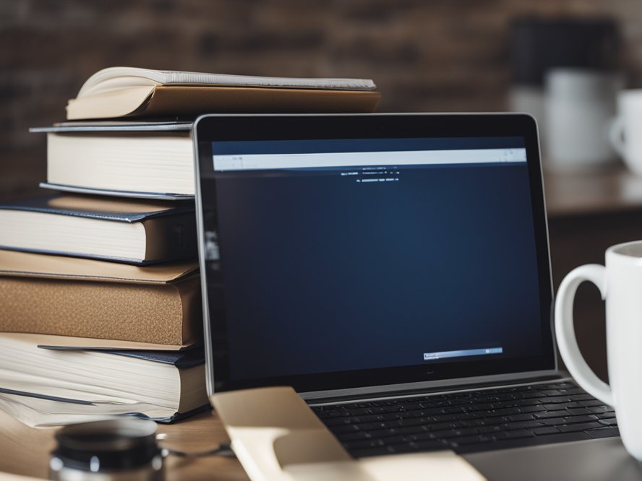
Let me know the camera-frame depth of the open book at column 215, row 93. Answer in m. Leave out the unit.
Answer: 1.017
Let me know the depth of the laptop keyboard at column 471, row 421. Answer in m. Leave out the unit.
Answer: 0.963
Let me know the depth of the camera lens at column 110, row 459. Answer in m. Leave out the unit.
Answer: 0.858
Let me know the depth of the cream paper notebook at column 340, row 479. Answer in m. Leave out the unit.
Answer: 0.836
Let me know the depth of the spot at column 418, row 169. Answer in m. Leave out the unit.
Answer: 1.051
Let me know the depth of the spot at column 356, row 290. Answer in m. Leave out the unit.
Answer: 1.021
